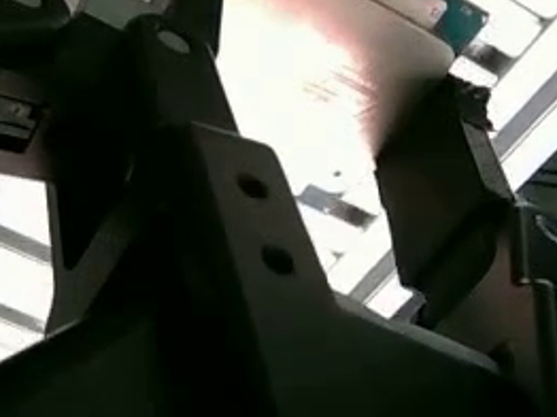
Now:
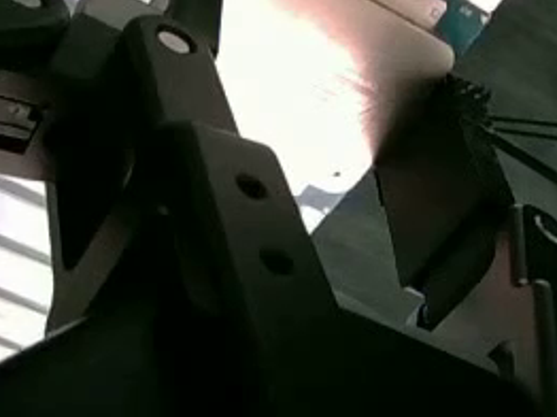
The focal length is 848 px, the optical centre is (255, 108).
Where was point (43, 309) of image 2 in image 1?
out of view
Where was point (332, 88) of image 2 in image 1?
moved
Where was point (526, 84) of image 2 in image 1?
hidden
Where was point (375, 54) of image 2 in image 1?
moved
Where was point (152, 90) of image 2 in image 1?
on the gripper
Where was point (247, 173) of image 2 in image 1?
on the gripper
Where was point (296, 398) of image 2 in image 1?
on the gripper
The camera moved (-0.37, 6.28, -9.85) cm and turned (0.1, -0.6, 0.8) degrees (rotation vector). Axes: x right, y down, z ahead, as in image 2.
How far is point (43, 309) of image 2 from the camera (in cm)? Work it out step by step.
In image 1: out of view, so can't triangulate
Estimated depth ≈ 51.6 cm
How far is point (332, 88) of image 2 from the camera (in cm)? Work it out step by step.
In image 1: it moved, so can't triangulate
Estimated depth ≈ 14.9 cm
